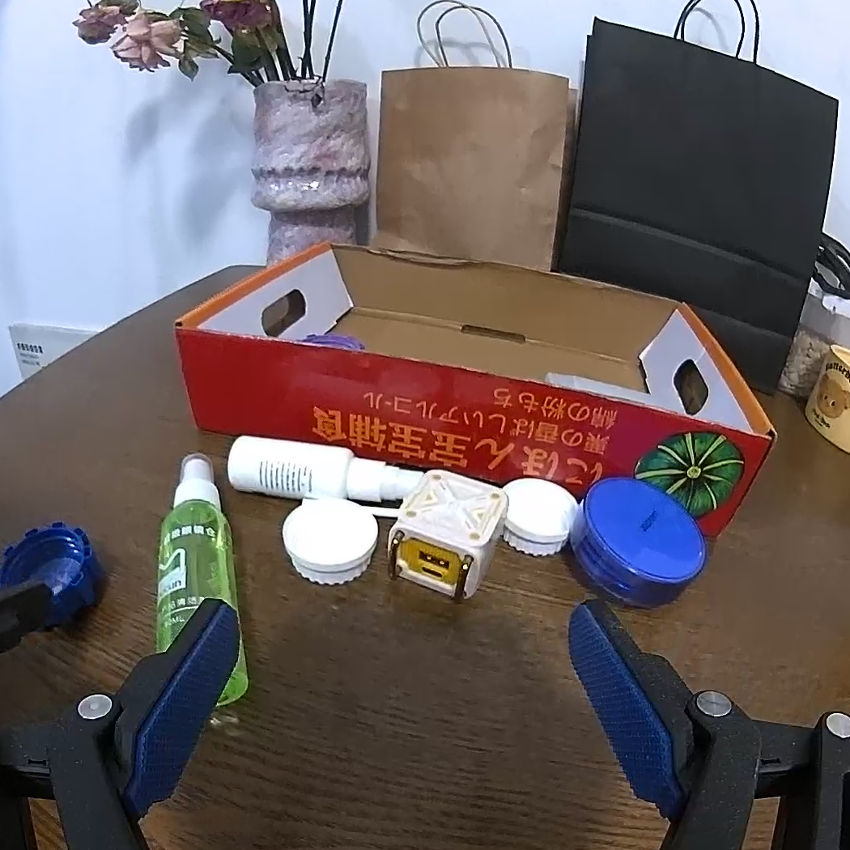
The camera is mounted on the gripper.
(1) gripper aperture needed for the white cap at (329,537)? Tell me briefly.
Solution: The width of the white cap at (329,537) is 1.6 inches.
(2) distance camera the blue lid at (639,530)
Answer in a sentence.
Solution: Seen from the camera, the blue lid at (639,530) lies at a depth of 7.9 inches.
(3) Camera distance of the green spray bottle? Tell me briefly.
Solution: The depth of the green spray bottle is 7.2 inches.
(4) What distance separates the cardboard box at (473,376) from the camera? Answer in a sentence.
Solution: The distance from the camera to the cardboard box at (473,376) comes out to 8.7 inches.
